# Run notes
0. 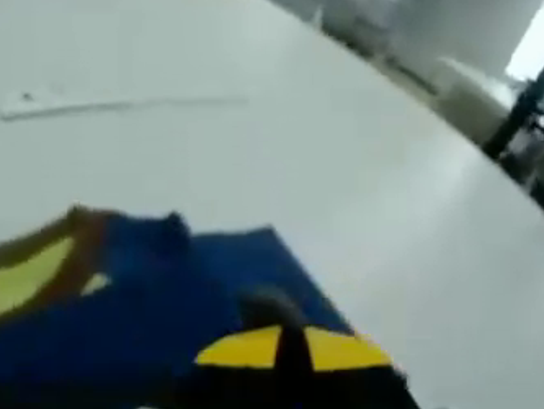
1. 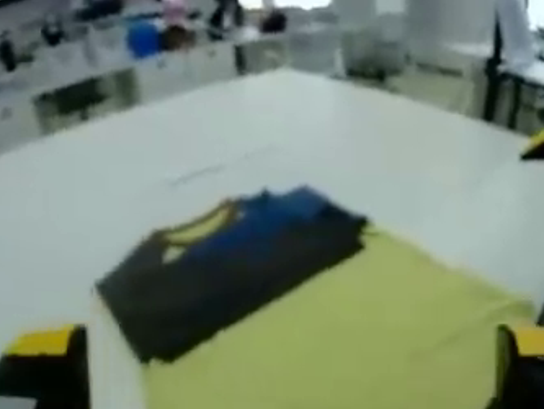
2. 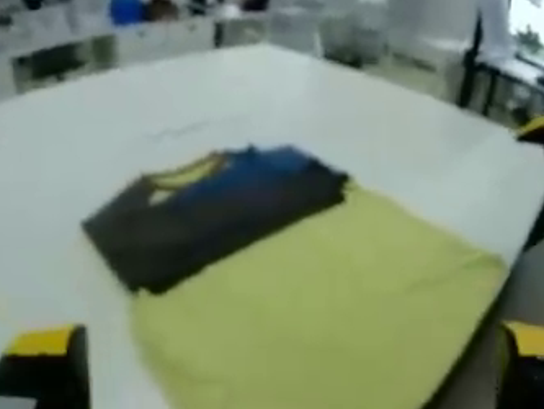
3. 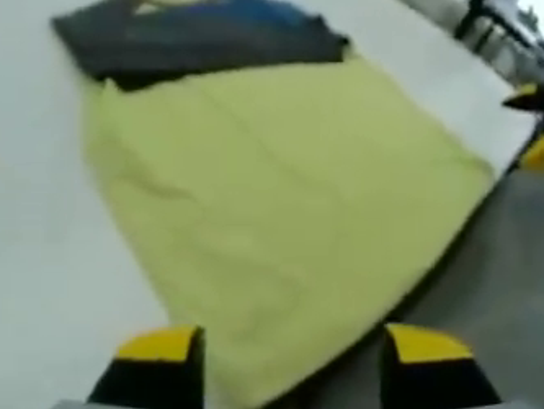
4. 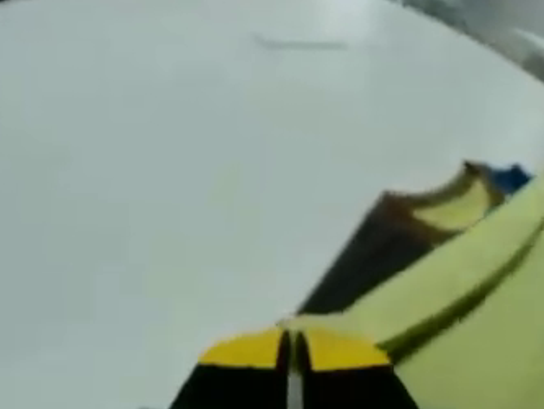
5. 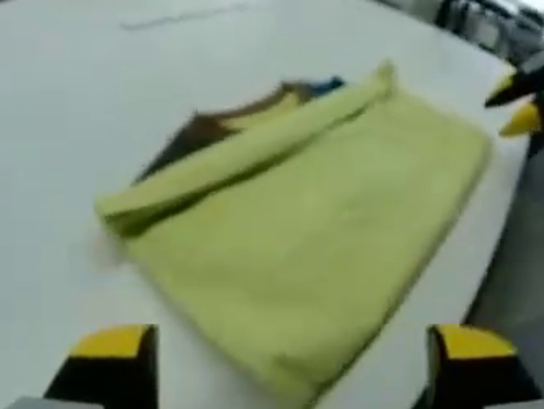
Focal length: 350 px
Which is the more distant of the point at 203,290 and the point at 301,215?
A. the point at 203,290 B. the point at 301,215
B. the point at 301,215
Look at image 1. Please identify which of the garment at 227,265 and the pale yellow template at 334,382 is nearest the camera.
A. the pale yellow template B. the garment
A. the pale yellow template
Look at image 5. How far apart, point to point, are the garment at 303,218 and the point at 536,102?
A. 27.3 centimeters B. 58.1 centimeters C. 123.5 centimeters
A. 27.3 centimeters
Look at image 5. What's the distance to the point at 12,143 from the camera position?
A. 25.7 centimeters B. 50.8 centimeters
A. 25.7 centimeters
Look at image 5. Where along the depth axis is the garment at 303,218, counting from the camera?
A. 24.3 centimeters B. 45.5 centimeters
A. 24.3 centimeters
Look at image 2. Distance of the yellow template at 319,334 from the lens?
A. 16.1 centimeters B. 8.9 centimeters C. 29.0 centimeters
C. 29.0 centimeters
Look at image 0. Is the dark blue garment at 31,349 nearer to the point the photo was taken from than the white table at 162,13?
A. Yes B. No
A. Yes
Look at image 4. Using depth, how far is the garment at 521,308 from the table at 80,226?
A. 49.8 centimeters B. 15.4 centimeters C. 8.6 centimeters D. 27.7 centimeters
D. 27.7 centimeters
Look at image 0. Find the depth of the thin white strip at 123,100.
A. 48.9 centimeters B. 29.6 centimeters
B. 29.6 centimeters
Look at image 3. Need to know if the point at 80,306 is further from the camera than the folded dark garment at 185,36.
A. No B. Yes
A. No
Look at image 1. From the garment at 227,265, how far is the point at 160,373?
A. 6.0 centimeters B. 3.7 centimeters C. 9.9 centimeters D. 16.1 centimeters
D. 16.1 centimeters
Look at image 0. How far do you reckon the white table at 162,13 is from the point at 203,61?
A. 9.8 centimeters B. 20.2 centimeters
B. 20.2 centimeters
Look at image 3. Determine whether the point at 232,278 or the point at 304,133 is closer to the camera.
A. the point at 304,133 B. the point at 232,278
B. the point at 232,278
